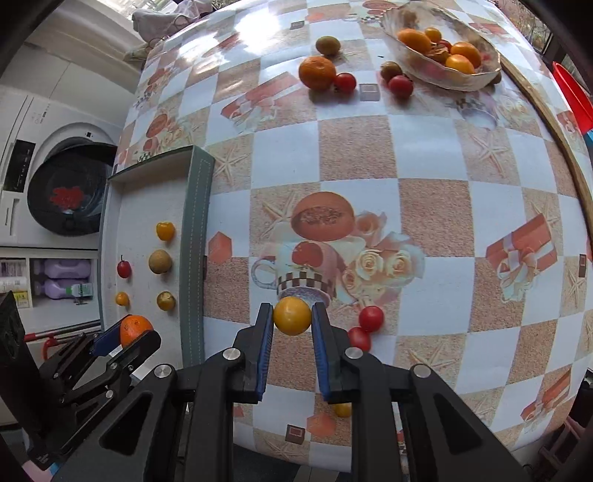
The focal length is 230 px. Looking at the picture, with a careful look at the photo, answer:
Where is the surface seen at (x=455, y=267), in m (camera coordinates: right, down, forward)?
(0.130, 0.011, 0.146)

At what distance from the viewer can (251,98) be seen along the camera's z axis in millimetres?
211

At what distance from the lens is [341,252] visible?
0.586ft

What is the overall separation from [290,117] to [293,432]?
319 millimetres

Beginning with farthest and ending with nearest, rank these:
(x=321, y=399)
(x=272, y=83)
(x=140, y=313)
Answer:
(x=140, y=313) → (x=272, y=83) → (x=321, y=399)

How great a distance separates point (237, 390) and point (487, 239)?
0.658 ft

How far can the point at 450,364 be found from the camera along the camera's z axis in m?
0.142

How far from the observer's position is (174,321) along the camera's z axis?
23.2 cm

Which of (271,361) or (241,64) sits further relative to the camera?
(241,64)

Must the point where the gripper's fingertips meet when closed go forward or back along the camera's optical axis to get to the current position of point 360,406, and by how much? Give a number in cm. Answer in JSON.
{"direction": "back", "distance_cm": 8.0}

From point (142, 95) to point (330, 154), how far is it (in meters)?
0.424

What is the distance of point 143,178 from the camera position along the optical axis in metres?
0.265

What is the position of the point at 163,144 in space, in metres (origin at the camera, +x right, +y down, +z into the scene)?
(-0.180, -0.153, 0.258)

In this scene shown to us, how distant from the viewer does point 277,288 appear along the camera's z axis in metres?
0.197

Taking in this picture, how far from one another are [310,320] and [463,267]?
13.2 cm

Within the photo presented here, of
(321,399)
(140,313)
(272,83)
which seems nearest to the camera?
(321,399)

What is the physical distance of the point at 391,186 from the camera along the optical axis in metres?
0.165

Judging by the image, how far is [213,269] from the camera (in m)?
0.219

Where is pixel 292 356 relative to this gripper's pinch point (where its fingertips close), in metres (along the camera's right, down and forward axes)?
(0.001, 0.056, 0.061)

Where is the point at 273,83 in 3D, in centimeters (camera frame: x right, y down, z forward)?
(-2.0, -19.0, 20.3)

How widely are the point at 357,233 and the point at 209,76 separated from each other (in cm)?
29.7

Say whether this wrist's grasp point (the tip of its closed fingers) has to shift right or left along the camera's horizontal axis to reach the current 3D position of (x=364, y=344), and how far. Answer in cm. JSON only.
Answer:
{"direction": "right", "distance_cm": 5.4}

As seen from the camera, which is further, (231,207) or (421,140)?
(231,207)

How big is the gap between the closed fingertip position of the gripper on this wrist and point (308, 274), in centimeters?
6.2

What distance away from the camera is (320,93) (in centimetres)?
18.5

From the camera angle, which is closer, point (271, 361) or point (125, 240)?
point (271, 361)

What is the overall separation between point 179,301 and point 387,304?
0.586 ft
